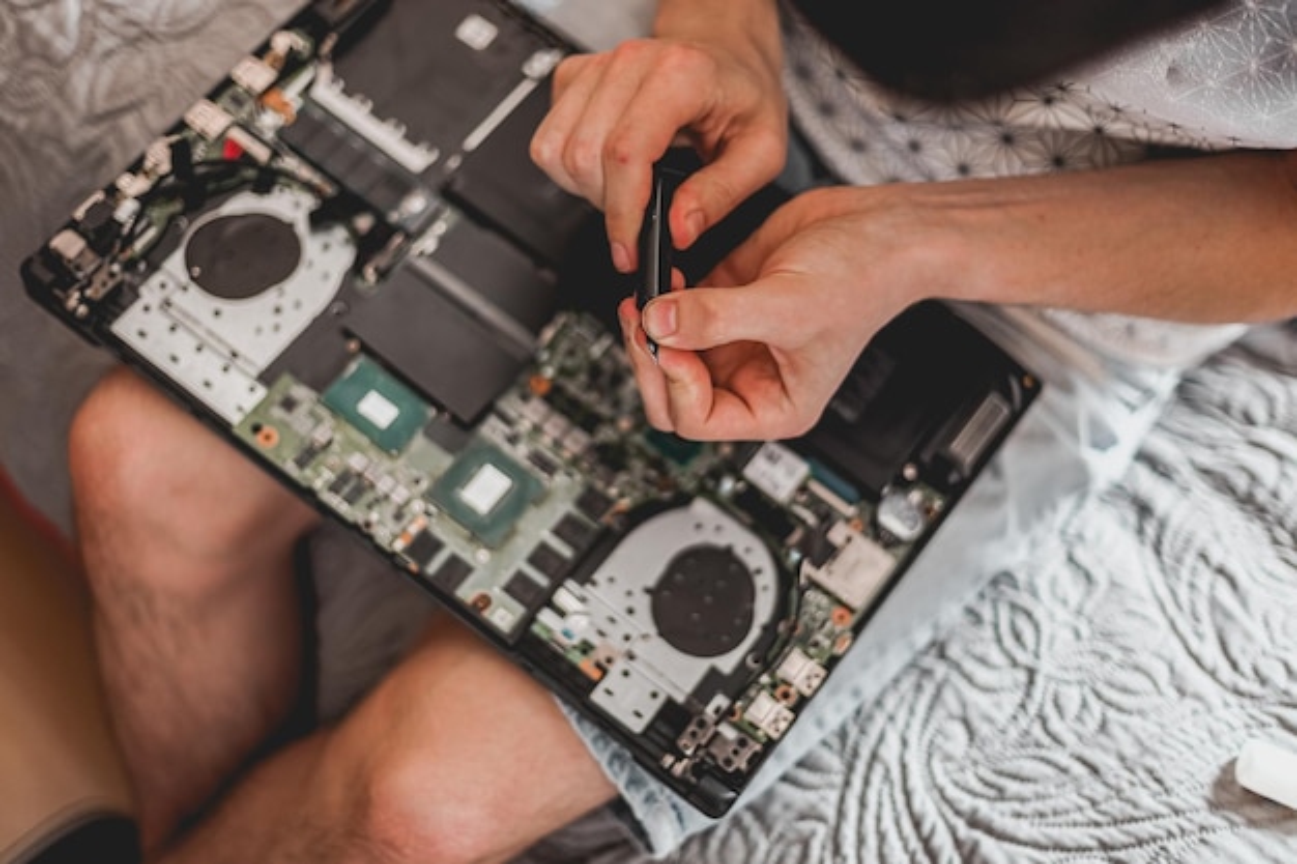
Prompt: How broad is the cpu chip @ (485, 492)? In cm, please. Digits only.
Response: 4

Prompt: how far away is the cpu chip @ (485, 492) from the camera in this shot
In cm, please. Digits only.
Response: 83

